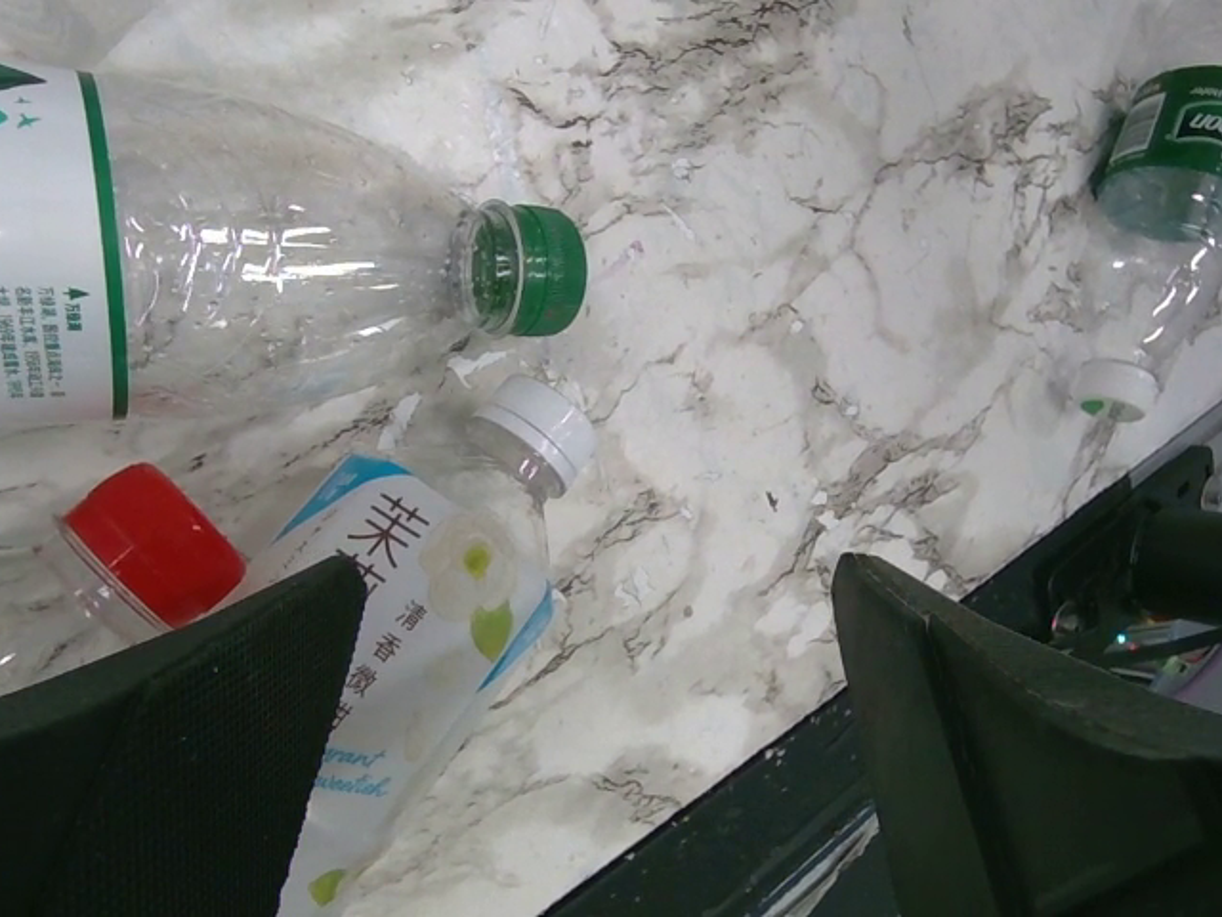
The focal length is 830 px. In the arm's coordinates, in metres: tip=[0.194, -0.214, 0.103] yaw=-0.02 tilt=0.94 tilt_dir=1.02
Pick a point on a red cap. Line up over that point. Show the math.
Red cap: at (159, 545)
Spot straight below the gripper: (503, 539)
Error right in the picture ≈ -0.064 m
Error up in the picture ≈ 0.004 m
Picture right, in the arm's axes = (cos(yaw), sin(yaw)) = (cos(-0.02), sin(-0.02)) = (1.000, -0.020)
Picture up, in the arm's axes = (-sin(yaw), cos(yaw)) = (0.020, 1.000)
Move = error right · picture right + error up · picture up = -0.064 · (1.000, -0.020) + 0.004 · (0.020, 1.000) = (-0.064, 0.005) m
New position = tip + move = (0.194, -0.214) + (-0.064, 0.005) = (0.130, -0.209) m
Length of the move = √((-0.064)² + 0.005²) = 0.064 m
Lined up already (within 0.02 m)? 0.064 ≥ 0.02, so no
